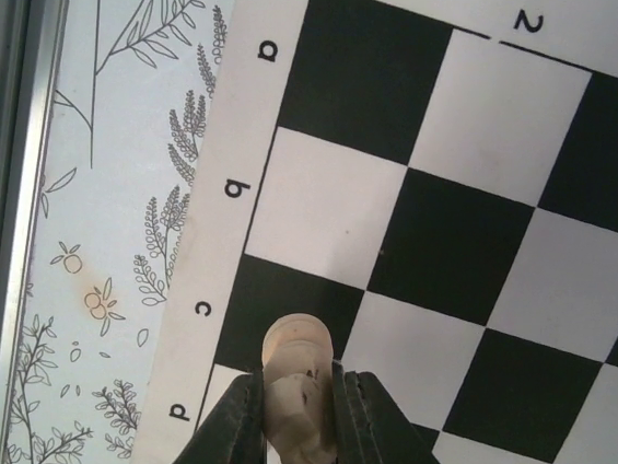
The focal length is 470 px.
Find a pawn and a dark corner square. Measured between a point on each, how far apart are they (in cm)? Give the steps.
Pawn: at (296, 340), depth ≈ 10.1 cm
Dark corner square: at (371, 48), depth ≈ 12.1 cm
Difference in the image plane ≈ 7.3 cm
Depth difference = 12.1 - 10.1 = 2.0 cm
Straight-line distance = √(difference in the image plane² + depth difference²) = √(7.3² + 2.0²) = 7.6 cm
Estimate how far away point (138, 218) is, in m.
0.137
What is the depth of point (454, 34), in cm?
11.9
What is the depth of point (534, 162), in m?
0.125
